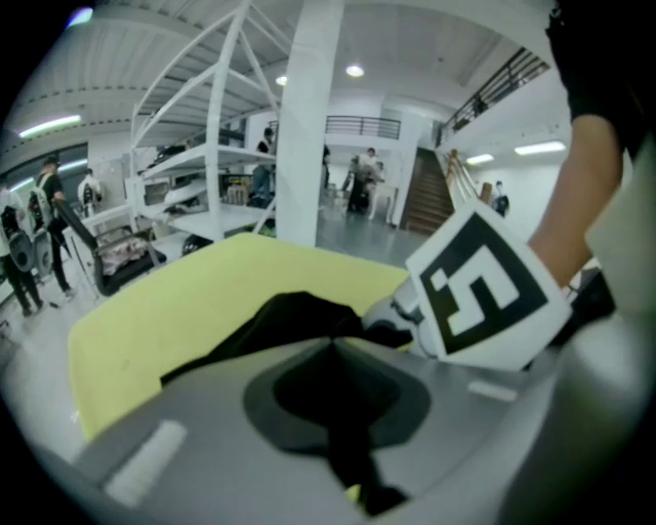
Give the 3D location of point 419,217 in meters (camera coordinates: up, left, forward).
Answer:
(0.906, -1.799, 2.755)

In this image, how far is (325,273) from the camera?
0.39 metres

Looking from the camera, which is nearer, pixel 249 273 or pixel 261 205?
pixel 249 273

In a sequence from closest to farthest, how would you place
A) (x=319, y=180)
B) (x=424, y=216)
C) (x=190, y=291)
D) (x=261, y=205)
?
(x=190, y=291) < (x=319, y=180) < (x=261, y=205) < (x=424, y=216)

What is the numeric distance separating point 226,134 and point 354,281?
7.31 meters

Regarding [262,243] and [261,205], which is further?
[261,205]

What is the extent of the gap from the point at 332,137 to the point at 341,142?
15.49 inches

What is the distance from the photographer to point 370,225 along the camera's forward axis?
2.66 metres

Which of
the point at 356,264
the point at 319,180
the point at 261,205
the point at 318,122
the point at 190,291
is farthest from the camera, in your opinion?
the point at 261,205

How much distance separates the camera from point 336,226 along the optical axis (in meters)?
2.37

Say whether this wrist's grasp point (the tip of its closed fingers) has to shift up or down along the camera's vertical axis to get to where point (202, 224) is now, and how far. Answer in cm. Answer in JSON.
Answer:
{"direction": "up", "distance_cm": 30.3}

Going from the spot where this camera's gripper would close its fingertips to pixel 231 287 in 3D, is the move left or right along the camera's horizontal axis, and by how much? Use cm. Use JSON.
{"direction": "left", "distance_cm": 21.7}

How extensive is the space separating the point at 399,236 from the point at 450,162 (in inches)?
131.69

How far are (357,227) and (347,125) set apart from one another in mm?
5000

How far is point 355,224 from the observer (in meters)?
2.60

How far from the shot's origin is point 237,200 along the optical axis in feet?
11.11

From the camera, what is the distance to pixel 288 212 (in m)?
1.00

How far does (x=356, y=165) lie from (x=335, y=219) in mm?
1436

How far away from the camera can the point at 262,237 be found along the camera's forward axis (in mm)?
529

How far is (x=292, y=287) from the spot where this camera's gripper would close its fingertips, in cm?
23.5

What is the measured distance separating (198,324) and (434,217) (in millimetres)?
3601

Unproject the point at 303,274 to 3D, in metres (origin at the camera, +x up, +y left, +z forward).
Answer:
(-0.027, 0.062, 0.374)

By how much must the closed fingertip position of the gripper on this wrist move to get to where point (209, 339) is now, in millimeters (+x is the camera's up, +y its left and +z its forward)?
(-66, 194, 81)

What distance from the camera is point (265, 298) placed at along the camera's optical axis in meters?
0.29

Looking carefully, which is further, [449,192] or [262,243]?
[449,192]

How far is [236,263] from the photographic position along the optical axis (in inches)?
14.67

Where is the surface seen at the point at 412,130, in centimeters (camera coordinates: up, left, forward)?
(223.1, -139.8, 192.9)
